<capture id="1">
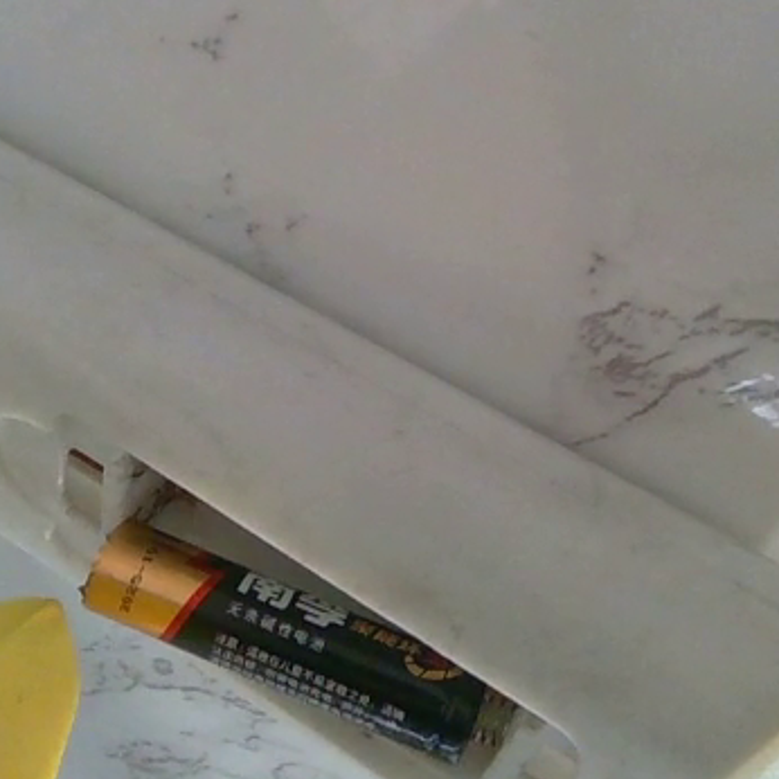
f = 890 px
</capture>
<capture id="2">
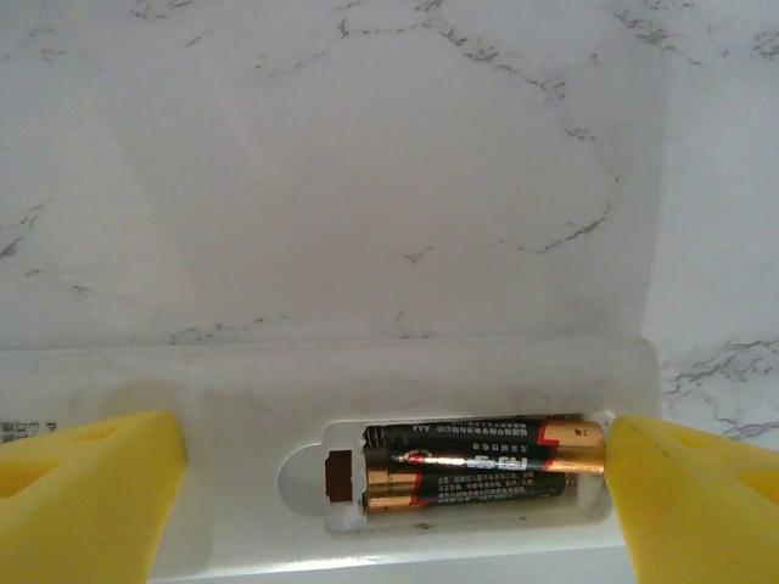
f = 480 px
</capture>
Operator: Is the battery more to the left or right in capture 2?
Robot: right
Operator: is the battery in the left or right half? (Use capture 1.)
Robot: left
